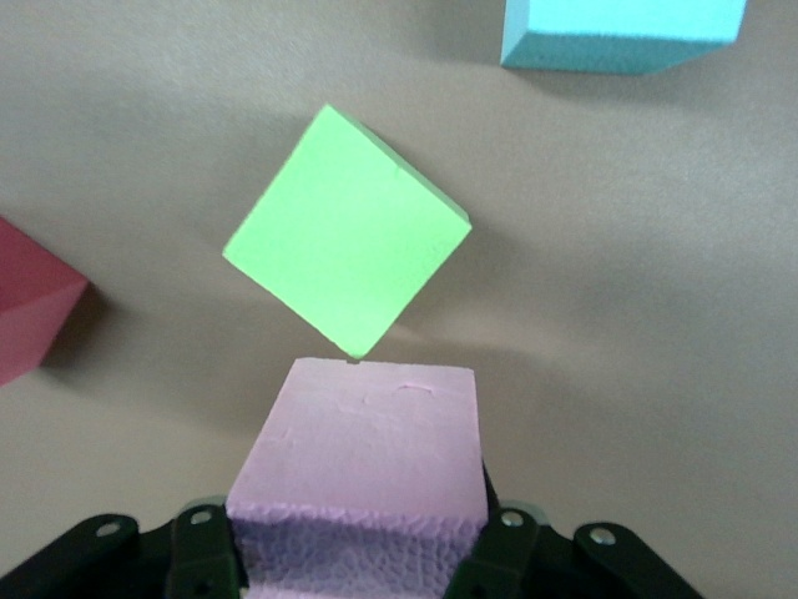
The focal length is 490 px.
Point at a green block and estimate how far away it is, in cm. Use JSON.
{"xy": [347, 262], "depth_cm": 15.9}
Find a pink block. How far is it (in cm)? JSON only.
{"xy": [362, 463], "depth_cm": 12.1}
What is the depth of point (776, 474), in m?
0.240
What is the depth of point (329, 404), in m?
0.143
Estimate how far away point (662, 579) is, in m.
0.089
